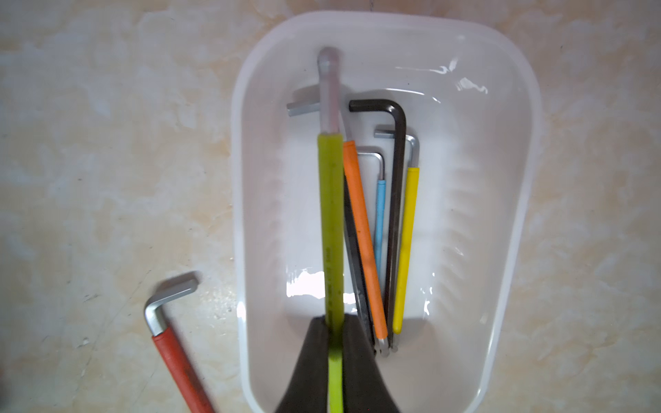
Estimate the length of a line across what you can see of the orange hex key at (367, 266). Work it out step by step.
Actual size ≈ 18.5 cm
Endpoints: (347, 141), (383, 356)
Size in the image = √((383 − 347)² + (356 − 141)²) = 218 px
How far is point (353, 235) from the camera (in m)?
0.195
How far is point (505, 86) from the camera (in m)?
0.132
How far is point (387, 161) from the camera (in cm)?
19.1
